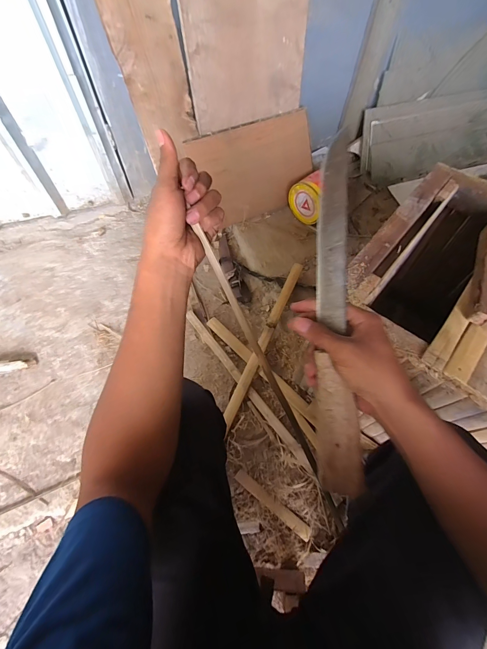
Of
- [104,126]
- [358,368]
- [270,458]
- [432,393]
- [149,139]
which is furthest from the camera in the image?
[104,126]

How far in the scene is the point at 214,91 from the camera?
91.1cm

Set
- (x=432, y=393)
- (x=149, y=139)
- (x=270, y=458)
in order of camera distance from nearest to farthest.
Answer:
(x=432, y=393) → (x=270, y=458) → (x=149, y=139)

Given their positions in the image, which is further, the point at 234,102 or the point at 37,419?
the point at 234,102

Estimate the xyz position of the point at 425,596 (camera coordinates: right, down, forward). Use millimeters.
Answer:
(194, 290, 318)

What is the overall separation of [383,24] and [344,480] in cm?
132.5

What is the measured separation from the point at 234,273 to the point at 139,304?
0.73 metres

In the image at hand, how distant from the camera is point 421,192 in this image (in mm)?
612

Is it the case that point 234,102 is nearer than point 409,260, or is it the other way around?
point 409,260

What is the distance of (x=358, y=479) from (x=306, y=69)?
1397 millimetres

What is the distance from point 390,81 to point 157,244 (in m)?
1.28

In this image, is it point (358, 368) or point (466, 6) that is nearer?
point (358, 368)

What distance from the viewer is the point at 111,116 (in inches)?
38.22

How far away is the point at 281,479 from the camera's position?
0.75m

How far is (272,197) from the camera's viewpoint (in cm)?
113.3

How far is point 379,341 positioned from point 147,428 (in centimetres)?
24.5

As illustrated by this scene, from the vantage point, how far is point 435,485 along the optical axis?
29.3cm

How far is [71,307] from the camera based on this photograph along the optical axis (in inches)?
39.82

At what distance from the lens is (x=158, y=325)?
30.9cm

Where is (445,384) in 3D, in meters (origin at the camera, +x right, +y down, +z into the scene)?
(0.295, 0.088, 0.437)

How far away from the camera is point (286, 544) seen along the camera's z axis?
2.259 feet

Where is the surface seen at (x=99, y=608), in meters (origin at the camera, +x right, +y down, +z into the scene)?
(-0.089, 0.177, 0.186)

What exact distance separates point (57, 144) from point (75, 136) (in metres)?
0.07
